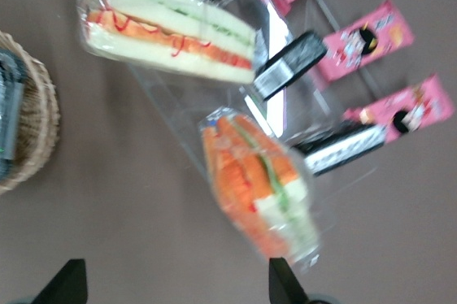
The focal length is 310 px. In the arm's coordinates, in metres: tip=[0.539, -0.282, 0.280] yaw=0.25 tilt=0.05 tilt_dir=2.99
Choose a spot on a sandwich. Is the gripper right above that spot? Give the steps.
Sandwich: at (141, 19)
Spot straight below the gripper: (203, 169)
Error right in the picture ≈ -0.026 m
Error up in the picture ≈ 0.132 m
Picture right, in the arm's axes = (cos(yaw), sin(yaw)) = (cos(0.25), sin(0.25)) = (0.969, 0.247)
Picture up, in the arm's axes = (-sin(yaw), cos(yaw)) = (-0.247, 0.969)
Move = error right × picture right + error up × picture up = -0.026 × (0.969, 0.247) + 0.132 × (-0.247, 0.969) = (-0.058, 0.121) m
New position = tip + move = (0.539, -0.282) + (-0.058, 0.121) = (0.481, -0.161) m
Distance to move = √((-0.058)² + 0.121²) = 0.134 m
Lined up (within 0.02 m)? 0.134 ≥ 0.02, so no
